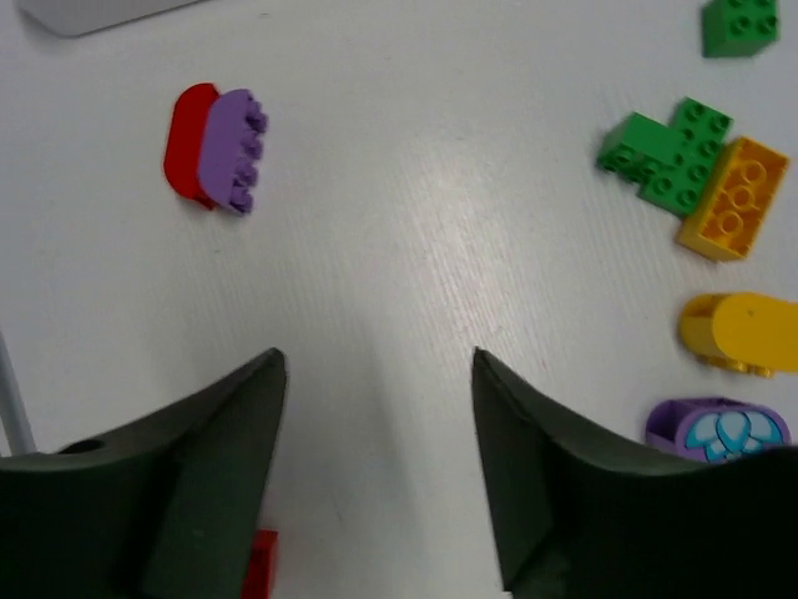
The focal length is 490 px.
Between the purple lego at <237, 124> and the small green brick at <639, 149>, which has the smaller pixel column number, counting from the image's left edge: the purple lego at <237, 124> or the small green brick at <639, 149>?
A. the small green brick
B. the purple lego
B. the purple lego
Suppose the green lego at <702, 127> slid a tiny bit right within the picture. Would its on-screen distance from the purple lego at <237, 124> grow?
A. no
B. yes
B. yes
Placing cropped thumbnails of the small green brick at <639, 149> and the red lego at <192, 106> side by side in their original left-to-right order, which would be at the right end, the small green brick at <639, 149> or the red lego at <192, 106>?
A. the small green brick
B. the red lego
A. the small green brick
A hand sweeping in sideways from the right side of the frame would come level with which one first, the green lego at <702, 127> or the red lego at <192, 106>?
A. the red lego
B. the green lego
B. the green lego
